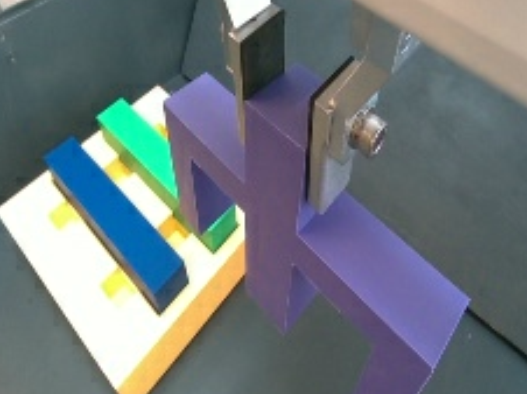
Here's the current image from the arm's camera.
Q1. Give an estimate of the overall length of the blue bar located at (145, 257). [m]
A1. Roughly 0.197 m.

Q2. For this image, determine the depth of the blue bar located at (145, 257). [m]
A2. Roughly 0.344 m.

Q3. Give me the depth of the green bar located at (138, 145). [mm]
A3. Roughly 415 mm.

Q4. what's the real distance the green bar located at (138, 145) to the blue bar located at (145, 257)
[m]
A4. Roughly 0.121 m.

